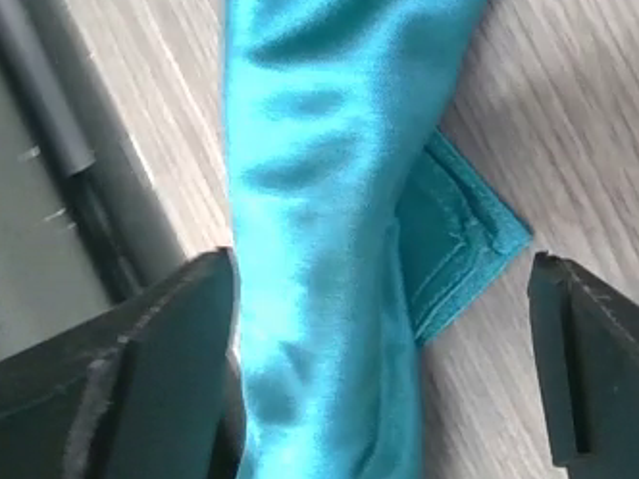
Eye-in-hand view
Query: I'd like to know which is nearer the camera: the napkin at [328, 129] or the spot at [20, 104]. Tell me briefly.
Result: Going with the napkin at [328, 129].
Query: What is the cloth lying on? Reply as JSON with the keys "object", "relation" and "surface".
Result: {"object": "cloth", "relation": "on", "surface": "wood-grain surface"}
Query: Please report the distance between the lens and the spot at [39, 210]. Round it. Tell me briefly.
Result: Looks like 10 inches.
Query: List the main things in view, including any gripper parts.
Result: Turquoise cloth, dark gripper fingers, dark object at the left edge, wood-grain surface
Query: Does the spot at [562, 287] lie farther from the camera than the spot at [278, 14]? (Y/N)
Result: N
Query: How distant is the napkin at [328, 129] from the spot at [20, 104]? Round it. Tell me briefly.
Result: It's about 5 inches.
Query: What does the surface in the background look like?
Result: Greyish wood grain
